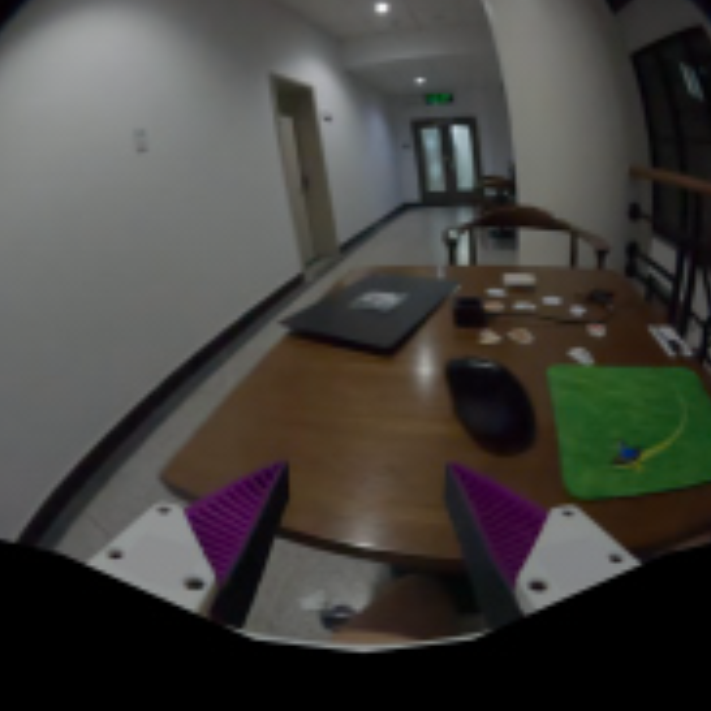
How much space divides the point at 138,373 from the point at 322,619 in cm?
148.9

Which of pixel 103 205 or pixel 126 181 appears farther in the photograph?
pixel 126 181

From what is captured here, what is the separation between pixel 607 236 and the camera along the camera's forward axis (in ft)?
3.92

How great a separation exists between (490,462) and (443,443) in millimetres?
52

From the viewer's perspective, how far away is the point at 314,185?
3.41 metres

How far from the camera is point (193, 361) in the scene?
1.97 meters

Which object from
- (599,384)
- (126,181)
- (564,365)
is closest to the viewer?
(599,384)

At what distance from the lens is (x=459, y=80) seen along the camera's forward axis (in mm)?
4120

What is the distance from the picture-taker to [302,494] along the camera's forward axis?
0.29 meters

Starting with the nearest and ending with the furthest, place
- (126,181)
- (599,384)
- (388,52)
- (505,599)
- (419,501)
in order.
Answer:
(505,599)
(419,501)
(599,384)
(126,181)
(388,52)

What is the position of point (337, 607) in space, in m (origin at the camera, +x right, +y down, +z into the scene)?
(-0.054, 0.711, 0.764)

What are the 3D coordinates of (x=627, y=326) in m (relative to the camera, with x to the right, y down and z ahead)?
(0.457, -0.044, 0.438)

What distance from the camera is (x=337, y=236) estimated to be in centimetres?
375.1

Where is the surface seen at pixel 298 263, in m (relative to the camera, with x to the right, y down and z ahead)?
(-0.532, -0.854, 3.090)

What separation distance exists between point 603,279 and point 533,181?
1.12m

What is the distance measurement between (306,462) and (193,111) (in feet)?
7.36

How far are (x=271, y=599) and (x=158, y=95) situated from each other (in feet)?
7.85

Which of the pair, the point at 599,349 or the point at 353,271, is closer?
the point at 599,349

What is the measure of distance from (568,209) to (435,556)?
166.0 centimetres

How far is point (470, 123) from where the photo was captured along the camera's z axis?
508.0 cm

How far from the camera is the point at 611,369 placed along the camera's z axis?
357mm

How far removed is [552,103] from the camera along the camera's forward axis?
40.55 inches

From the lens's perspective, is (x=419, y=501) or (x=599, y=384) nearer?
(x=419, y=501)
